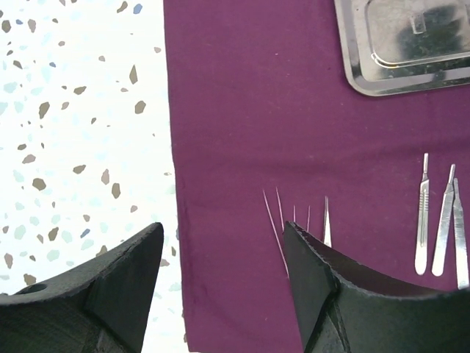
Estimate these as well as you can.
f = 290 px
I need to move sideways to line up with the thin silver instrument at x=446, y=211, and the move is 23.9 centimetres right.
In the gripper's forward direction, the gap from the tips to the thin silver instrument at x=446, y=211 measures 10.1 centimetres.
